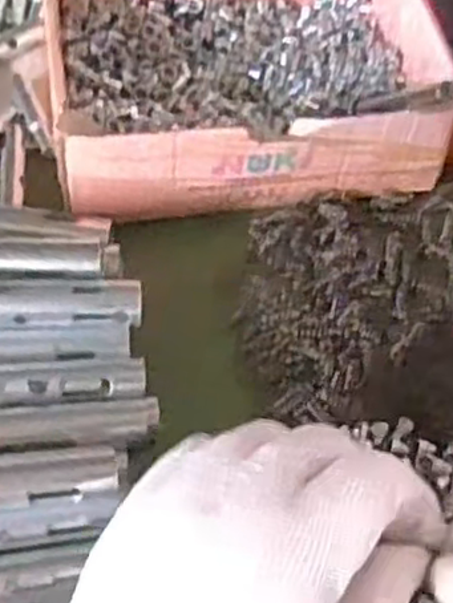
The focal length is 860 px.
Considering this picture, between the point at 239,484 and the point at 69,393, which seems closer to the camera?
the point at 239,484

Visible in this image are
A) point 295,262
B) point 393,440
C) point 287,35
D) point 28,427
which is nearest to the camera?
point 28,427

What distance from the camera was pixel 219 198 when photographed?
1.313ft

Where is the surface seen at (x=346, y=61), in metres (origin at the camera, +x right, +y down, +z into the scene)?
(0.058, -0.117, 0.454)

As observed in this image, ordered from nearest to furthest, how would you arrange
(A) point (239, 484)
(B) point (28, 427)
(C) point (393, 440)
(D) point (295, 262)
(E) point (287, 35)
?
(A) point (239, 484)
(B) point (28, 427)
(C) point (393, 440)
(D) point (295, 262)
(E) point (287, 35)

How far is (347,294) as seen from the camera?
15.03 inches

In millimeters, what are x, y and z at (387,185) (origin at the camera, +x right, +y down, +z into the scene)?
(74, -52, 416)

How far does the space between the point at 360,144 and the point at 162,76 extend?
109mm

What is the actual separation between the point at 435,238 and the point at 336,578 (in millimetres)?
223

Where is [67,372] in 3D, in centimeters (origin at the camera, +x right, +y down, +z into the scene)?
(-6.2, 2.8, 33.1)

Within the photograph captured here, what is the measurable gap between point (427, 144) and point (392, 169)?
19 millimetres

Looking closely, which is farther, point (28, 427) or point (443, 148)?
point (443, 148)

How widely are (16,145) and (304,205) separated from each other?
14.1 centimetres

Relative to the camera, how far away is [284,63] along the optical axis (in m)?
0.454

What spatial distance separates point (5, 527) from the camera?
287 mm

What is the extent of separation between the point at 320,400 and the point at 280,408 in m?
0.017

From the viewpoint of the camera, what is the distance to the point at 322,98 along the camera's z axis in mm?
439

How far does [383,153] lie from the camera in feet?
1.302

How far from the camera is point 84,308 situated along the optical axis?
334 millimetres

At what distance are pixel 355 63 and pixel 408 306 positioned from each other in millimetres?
137

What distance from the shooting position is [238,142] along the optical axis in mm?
372

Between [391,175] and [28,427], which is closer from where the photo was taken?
[28,427]

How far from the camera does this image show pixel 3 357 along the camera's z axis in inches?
13.05
